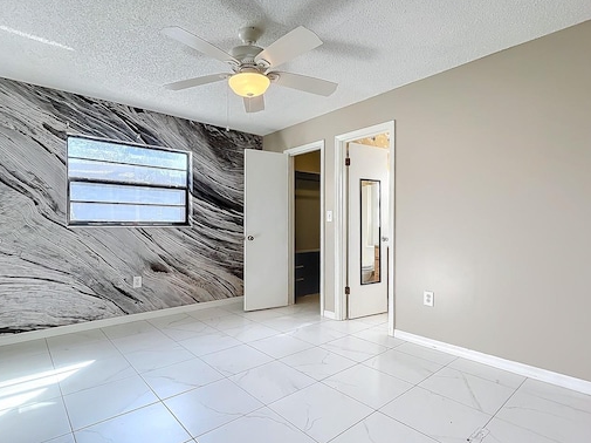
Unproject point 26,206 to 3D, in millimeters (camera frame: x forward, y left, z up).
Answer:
(3009, 2503, 134)

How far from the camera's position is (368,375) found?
2.39 m

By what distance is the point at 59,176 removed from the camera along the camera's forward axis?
3210 mm

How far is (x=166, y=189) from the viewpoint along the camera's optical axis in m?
4.01

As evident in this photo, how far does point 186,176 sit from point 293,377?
2.83m

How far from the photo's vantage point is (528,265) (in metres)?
2.42

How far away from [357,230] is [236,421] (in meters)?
2.57

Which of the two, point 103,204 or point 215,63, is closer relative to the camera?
point 215,63

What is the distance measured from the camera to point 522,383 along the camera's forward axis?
2.30 metres

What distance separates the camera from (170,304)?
395 cm

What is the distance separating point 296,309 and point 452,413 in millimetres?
2502

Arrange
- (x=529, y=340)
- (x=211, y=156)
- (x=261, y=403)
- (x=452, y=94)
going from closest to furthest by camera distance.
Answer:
1. (x=261, y=403)
2. (x=529, y=340)
3. (x=452, y=94)
4. (x=211, y=156)

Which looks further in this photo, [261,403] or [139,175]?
[139,175]

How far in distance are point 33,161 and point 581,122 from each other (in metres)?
4.38

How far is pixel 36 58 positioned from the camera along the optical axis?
2.56 meters

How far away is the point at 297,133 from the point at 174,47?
2128mm

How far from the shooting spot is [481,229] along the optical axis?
2663 millimetres

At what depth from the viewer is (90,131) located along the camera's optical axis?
340 centimetres

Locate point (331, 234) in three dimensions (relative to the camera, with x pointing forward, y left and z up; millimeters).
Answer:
(3925, -419, -162)

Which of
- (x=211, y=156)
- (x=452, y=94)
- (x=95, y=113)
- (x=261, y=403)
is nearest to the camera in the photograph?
(x=261, y=403)

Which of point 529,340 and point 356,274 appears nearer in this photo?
point 529,340

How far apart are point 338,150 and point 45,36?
2.75 metres

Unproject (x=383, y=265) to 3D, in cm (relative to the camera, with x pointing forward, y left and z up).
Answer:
(413, -107, -54)
